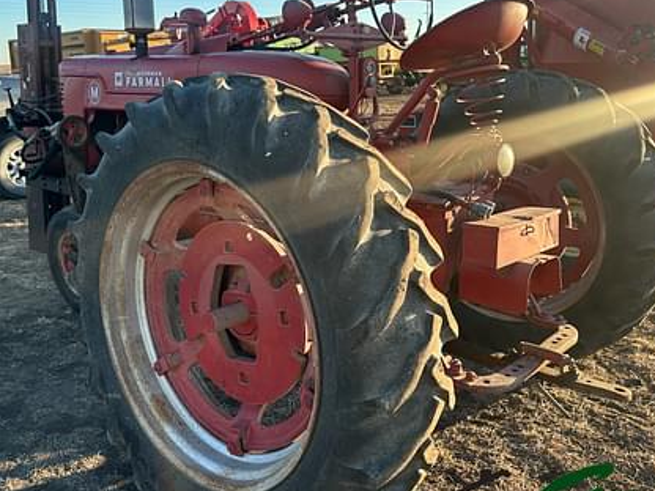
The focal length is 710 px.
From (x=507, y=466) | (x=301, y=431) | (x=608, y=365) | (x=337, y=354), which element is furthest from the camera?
(x=608, y=365)

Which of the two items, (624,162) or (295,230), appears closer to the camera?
(295,230)

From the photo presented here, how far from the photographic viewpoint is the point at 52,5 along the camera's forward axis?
5.27 m

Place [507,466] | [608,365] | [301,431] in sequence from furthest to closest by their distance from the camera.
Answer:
[608,365] > [507,466] > [301,431]

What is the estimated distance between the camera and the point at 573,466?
2761 millimetres

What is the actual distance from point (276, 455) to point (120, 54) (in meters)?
2.90

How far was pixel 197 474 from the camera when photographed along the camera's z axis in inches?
88.4

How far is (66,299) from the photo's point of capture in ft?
14.0

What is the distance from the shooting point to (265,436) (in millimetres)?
2243

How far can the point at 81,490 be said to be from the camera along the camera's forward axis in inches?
104

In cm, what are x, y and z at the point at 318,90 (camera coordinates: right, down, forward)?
(-4, -70, 314)

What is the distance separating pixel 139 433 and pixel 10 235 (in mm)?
4911

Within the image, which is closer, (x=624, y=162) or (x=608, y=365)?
(x=624, y=162)

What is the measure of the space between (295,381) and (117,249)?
2.59ft

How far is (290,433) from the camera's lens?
218 centimetres

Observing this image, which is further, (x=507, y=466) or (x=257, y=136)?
(x=507, y=466)

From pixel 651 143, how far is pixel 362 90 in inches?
51.7

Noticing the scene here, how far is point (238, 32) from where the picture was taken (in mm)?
4507

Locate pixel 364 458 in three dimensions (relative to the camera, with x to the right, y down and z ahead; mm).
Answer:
(89, 519, 1768)

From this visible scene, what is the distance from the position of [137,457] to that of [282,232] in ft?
3.51

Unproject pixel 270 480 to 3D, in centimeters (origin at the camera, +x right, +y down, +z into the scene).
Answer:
(-16, 66, 202)

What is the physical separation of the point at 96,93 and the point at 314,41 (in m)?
1.44

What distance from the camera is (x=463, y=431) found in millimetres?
2997
